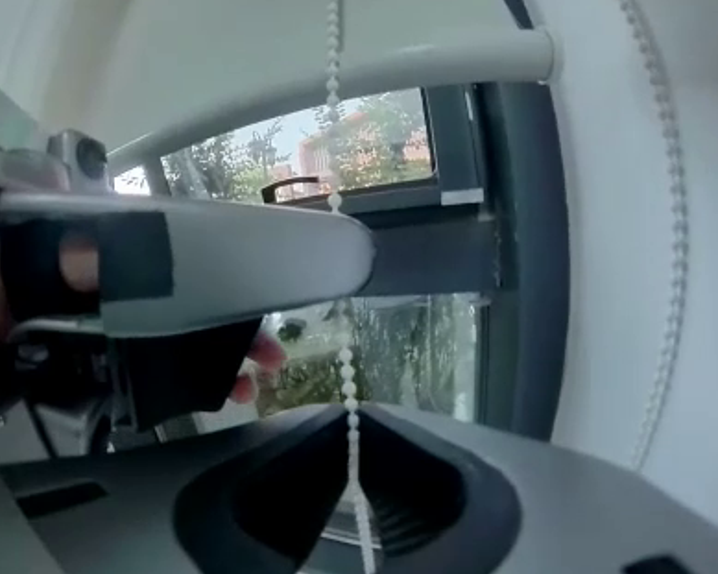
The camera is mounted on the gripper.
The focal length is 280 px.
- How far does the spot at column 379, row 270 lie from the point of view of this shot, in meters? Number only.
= 0.247
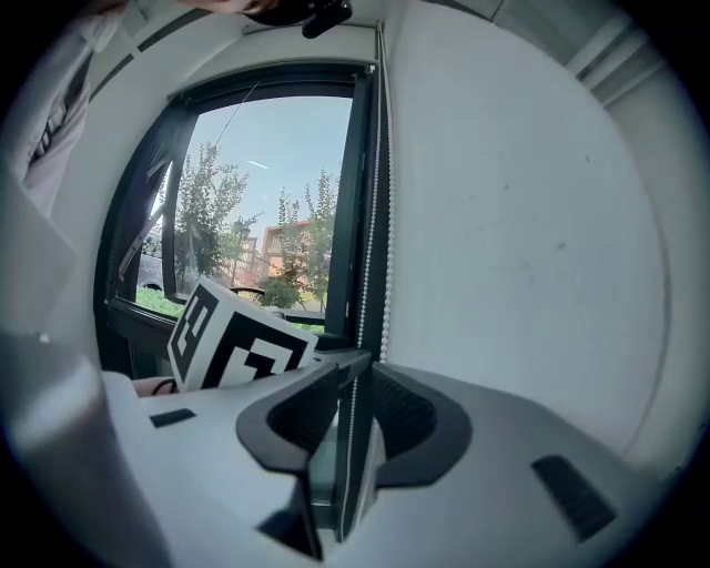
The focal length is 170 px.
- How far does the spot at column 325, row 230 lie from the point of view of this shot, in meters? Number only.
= 0.459
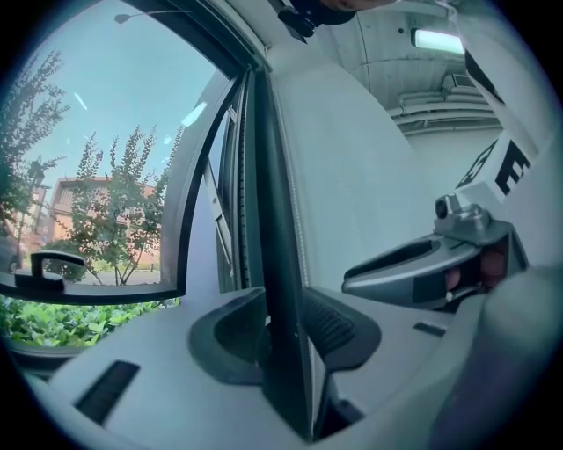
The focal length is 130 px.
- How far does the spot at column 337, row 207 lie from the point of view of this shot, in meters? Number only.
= 0.202
